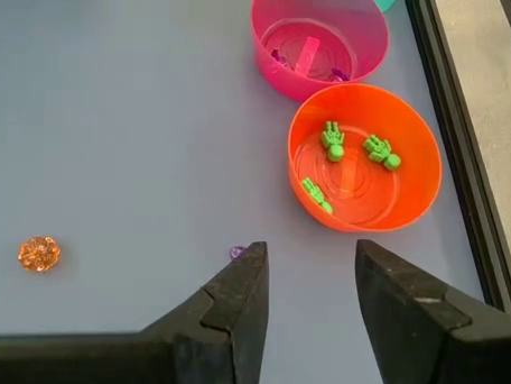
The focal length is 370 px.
the orange bowl width (real) = 5 in
